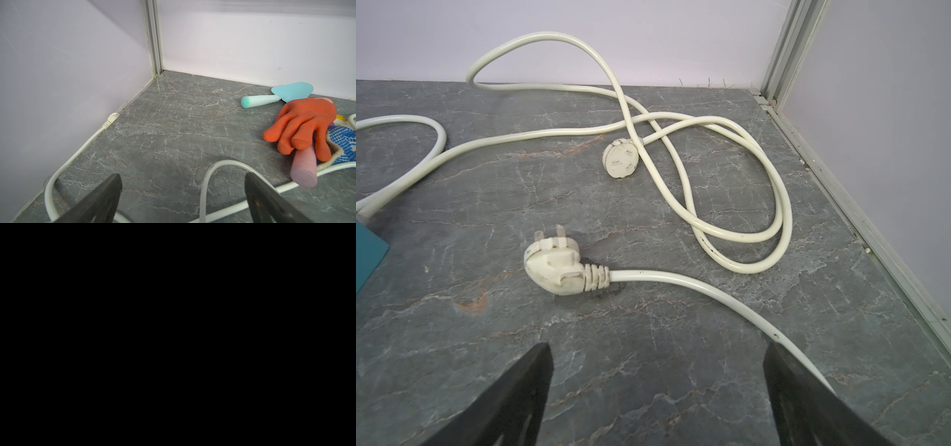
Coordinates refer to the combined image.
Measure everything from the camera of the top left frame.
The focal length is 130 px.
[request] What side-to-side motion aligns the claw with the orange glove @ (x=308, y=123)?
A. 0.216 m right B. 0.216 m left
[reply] A
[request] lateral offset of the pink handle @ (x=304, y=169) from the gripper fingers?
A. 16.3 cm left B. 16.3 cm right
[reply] B
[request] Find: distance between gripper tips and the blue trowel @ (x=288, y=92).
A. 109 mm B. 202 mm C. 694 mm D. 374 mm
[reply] D
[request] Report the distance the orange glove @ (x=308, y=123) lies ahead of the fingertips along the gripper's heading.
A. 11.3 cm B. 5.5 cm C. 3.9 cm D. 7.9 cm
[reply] A
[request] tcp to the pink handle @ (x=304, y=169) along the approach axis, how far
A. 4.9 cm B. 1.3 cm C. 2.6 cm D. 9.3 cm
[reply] A
